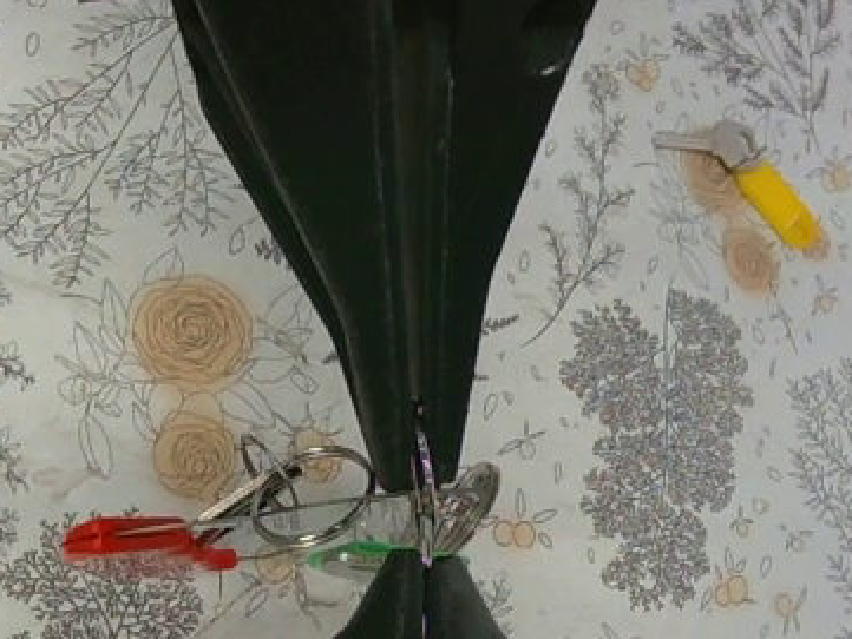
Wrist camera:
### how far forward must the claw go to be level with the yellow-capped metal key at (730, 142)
27.9 cm

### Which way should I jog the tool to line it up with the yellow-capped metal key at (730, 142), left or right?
Right

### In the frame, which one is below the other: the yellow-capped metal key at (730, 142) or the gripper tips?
The gripper tips

